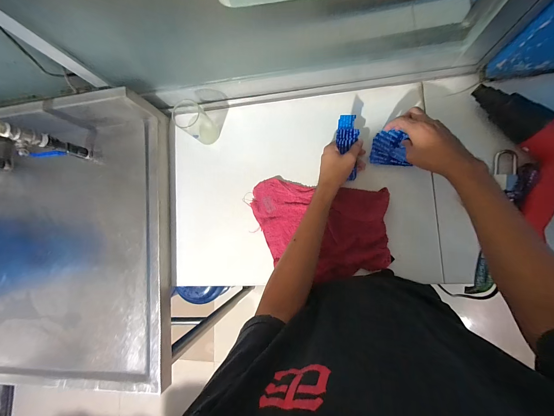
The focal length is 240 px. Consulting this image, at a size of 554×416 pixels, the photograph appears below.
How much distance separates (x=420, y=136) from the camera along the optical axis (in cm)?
38.9

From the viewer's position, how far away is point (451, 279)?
464mm

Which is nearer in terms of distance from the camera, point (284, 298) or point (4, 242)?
point (284, 298)

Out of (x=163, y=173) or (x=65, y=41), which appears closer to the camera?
(x=65, y=41)

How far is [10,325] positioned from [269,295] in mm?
682

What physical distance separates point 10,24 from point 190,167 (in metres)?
0.352

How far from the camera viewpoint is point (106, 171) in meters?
0.597

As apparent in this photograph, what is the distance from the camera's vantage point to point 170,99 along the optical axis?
21.65 inches

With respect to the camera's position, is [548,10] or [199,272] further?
[199,272]

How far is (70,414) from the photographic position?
1.502 metres

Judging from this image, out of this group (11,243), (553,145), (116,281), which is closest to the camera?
(553,145)

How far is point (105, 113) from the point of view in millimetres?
544

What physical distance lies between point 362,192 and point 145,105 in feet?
1.638

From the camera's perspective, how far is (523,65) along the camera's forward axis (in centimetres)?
45.0

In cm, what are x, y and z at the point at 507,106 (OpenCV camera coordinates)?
(41.9, -18.5, 44.1)

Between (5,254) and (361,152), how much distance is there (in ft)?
2.963

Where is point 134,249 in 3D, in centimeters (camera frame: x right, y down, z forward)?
(-32.6, 9.4, 55.3)

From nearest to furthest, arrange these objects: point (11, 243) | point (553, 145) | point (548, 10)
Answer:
point (548, 10)
point (553, 145)
point (11, 243)

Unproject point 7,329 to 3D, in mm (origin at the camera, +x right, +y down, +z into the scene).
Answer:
(-651, 294, 585)

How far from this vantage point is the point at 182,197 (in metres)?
0.596

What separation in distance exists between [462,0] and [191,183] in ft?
2.336

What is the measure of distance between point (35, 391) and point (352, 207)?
221.1 centimetres

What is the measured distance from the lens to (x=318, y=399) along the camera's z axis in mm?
214
